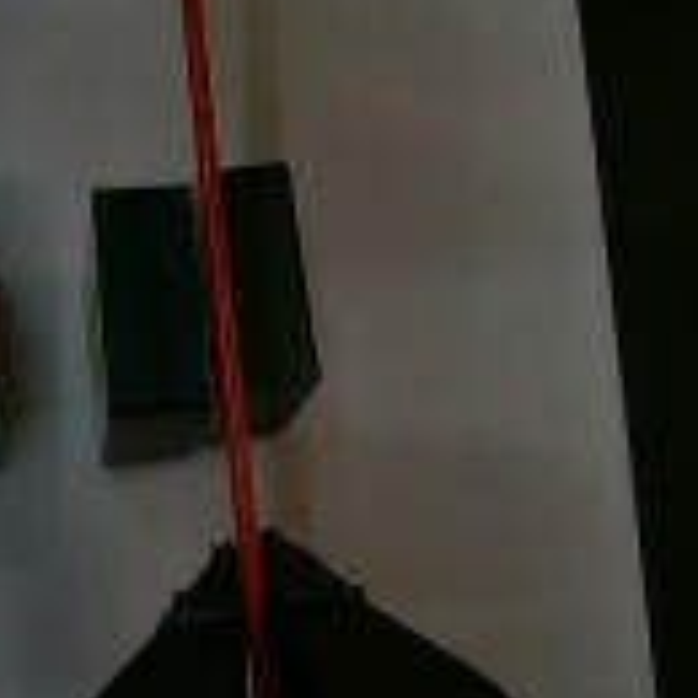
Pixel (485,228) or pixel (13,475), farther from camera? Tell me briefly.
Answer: Probably pixel (485,228).
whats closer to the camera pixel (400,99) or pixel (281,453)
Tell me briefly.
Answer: Looks like pixel (281,453).
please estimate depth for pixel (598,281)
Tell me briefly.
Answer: Depth: 21.9 cm.
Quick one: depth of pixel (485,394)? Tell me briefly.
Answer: Depth: 20.3 cm.
